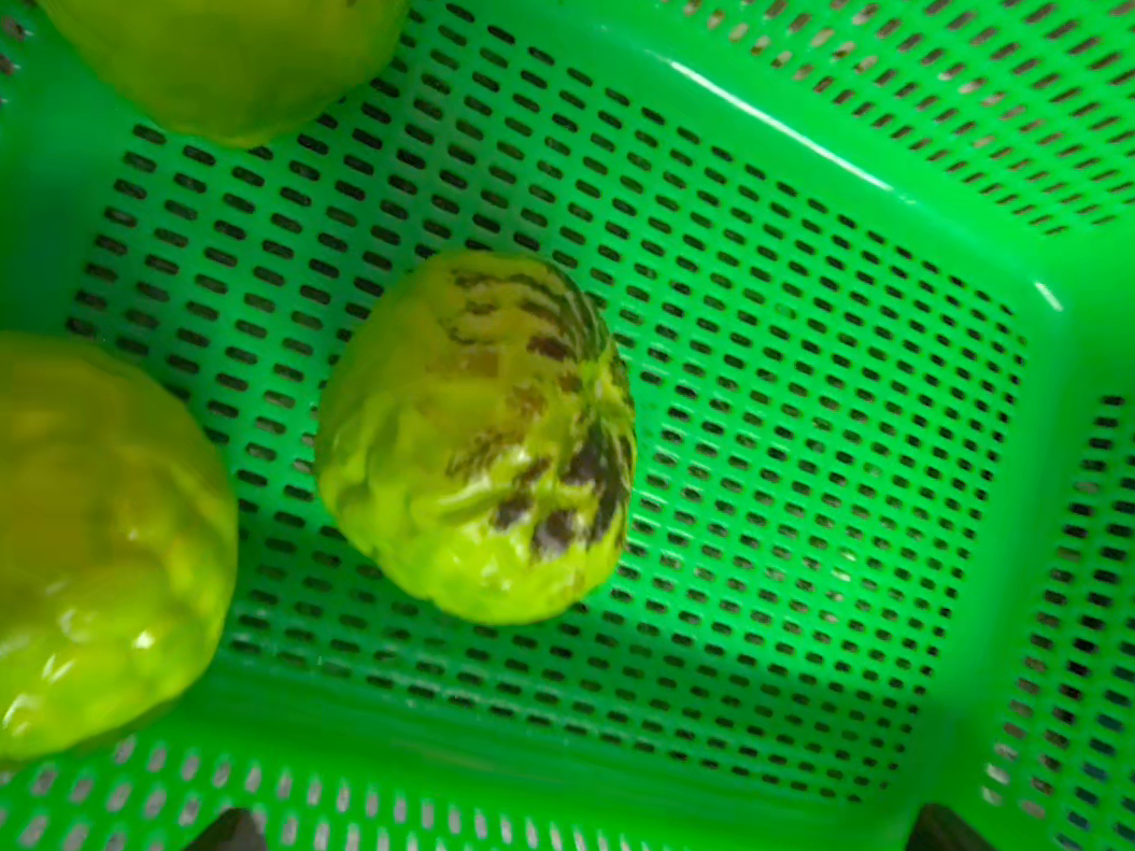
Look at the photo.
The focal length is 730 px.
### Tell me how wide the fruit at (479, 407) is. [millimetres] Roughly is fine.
62

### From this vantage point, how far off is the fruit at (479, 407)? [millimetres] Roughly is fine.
130

